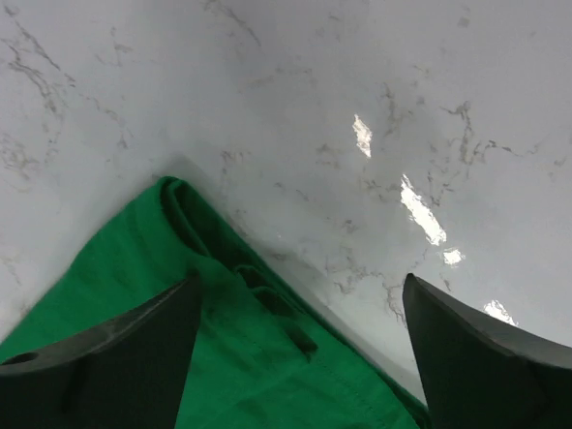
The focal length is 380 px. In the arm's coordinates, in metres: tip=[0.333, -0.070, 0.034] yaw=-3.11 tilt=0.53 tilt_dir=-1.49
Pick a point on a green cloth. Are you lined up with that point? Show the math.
Green cloth: pixel (279, 392)
Going straight down, the gripper lands at: (302, 263)
Offset right in the image ≈ -0.013 m
Offset up in the image ≈ -0.071 m
Image right, in the arm's axes = (cos(yaw), sin(yaw)) = (cos(-3.11), sin(-3.11)) = (-1.000, -0.032)
Image up, in the arm's axes = (-sin(yaw), cos(yaw)) = (0.032, -1.000)
Move = offset right × image right + offset up × image up = -0.013 × (-1.000, -0.032) + (-0.071) × (0.032, -1.000) = (0.011, 0.071) m
Goal = tip + move = (0.333, -0.070) + (0.011, 0.071) = (0.344, 0.001) m
Distance to move = √(0.011² + 0.071²) = 0.072 m
Lined up (within 0.02 m)? 0.072 ≥ 0.02, so no
